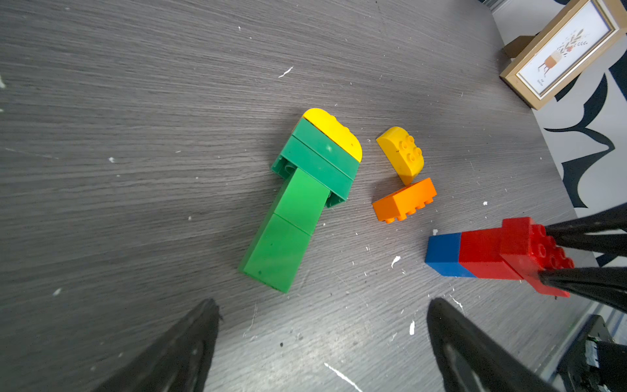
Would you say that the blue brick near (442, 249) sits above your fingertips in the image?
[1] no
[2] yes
[2]
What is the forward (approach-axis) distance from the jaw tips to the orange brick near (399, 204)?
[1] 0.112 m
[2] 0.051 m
[1]
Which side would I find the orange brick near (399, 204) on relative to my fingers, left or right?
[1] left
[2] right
[2]
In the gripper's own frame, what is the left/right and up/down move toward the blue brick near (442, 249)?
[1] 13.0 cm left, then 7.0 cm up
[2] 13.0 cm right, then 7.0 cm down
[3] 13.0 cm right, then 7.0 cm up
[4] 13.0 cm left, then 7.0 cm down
[2]
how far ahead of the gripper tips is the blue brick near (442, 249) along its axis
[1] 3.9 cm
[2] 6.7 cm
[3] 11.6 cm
[3]
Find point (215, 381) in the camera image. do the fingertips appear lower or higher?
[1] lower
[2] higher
[2]
